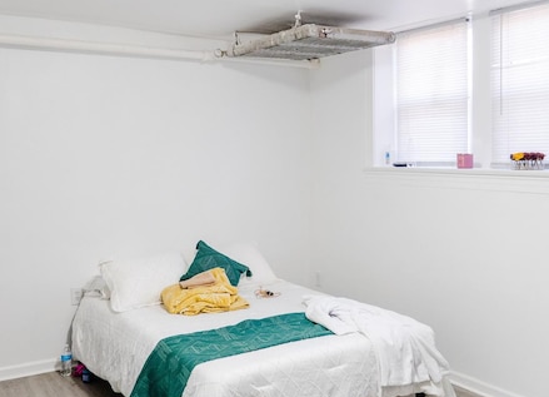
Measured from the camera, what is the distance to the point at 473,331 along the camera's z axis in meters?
4.13

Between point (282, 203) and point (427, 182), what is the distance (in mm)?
1470

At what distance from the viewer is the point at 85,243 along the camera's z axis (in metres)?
4.72

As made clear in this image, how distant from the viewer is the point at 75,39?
15.0 feet

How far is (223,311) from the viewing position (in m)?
4.03

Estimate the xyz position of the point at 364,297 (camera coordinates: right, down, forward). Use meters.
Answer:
(0.70, 0.76, 5.08)

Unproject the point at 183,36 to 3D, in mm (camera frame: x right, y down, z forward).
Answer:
(-682, -1207, 5030)

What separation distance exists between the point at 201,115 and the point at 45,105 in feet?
3.76

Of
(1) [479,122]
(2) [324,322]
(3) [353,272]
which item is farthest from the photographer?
(3) [353,272]

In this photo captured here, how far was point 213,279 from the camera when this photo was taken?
4.25 m

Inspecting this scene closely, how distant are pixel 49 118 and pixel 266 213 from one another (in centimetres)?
184

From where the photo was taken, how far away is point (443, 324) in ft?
14.3

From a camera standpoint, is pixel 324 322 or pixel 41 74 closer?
pixel 324 322

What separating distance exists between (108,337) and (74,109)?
5.39 ft

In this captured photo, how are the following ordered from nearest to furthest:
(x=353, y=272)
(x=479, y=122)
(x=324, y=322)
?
(x=324, y=322) < (x=479, y=122) < (x=353, y=272)

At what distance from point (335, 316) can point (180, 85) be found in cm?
228

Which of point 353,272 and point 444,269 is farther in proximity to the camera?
point 353,272

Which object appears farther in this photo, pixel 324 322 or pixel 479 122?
pixel 479 122

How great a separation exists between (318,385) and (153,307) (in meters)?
1.41

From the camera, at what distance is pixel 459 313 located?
4.22 meters

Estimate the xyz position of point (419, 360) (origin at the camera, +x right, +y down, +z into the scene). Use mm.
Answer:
(778, 865, 3499)

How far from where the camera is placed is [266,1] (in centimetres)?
399

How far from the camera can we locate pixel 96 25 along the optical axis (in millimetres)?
4676
